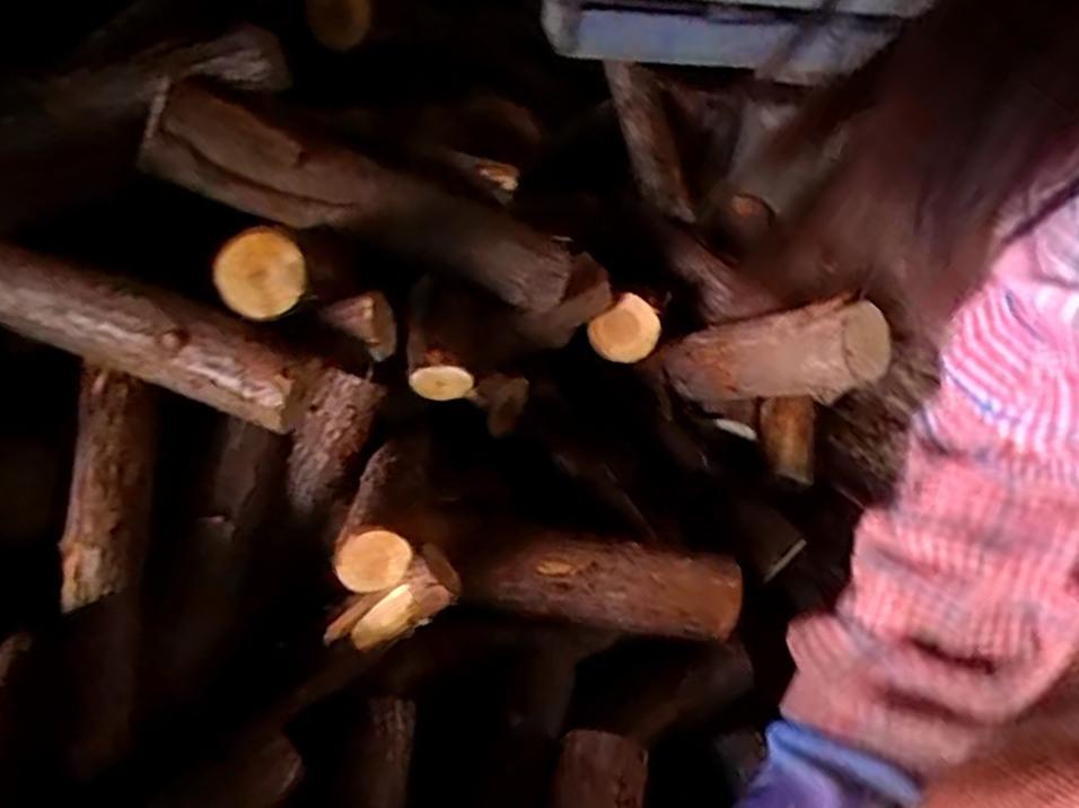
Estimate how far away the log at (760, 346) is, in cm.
119.8
